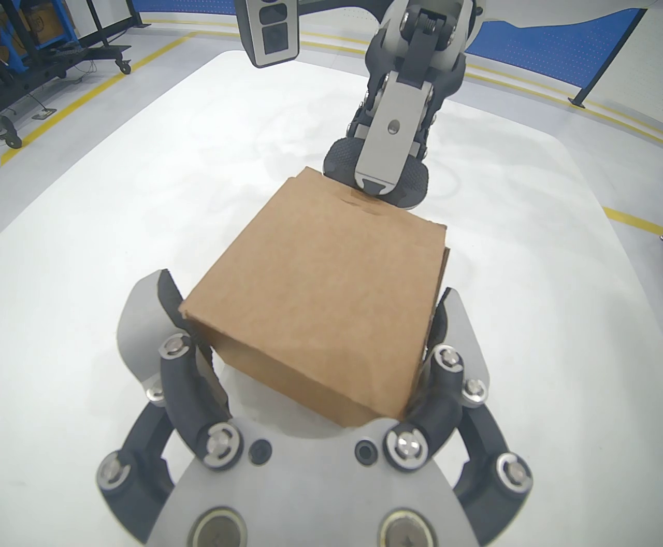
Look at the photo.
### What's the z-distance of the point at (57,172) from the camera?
108.4 centimeters

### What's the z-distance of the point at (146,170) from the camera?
23.0 centimeters

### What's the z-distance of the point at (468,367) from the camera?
8.3 centimeters

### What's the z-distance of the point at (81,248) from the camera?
17.9 centimeters

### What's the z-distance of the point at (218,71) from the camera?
35.6 centimeters

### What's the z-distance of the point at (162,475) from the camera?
6.7 centimeters

